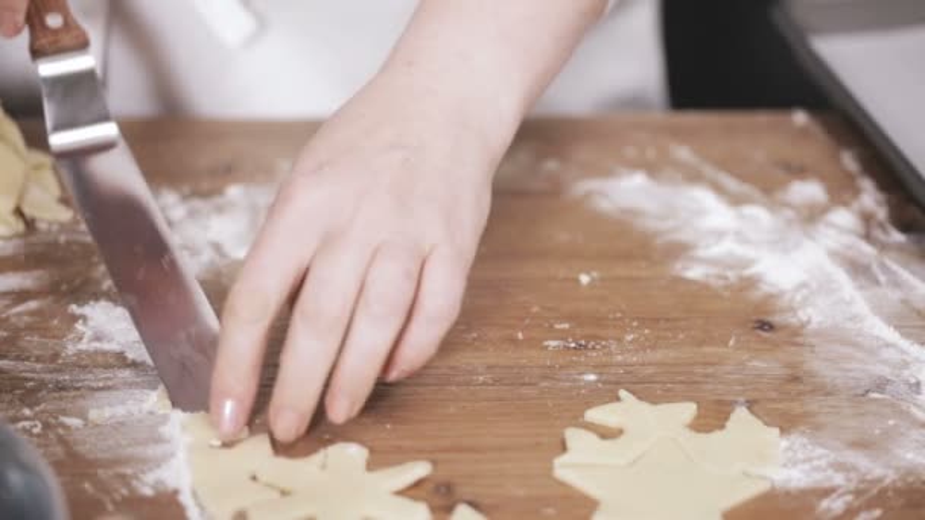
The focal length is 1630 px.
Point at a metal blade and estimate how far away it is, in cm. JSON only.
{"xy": [128, 228], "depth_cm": 68.5}
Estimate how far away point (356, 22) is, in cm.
86.5
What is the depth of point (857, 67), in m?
0.881
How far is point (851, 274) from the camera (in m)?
0.765
